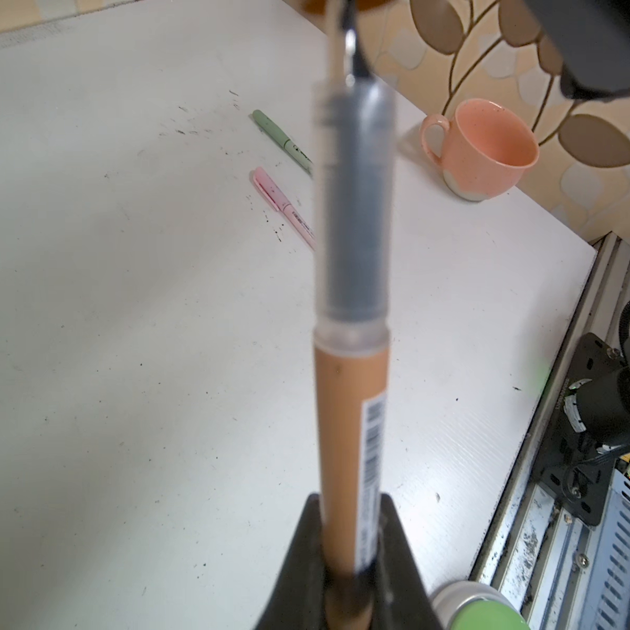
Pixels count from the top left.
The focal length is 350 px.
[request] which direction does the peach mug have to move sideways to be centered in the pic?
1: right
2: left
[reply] 2
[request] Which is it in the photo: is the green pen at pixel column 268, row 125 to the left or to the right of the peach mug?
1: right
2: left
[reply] 2
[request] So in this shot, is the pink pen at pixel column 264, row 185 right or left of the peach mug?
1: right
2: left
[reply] 2
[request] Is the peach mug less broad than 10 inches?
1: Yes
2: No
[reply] 1
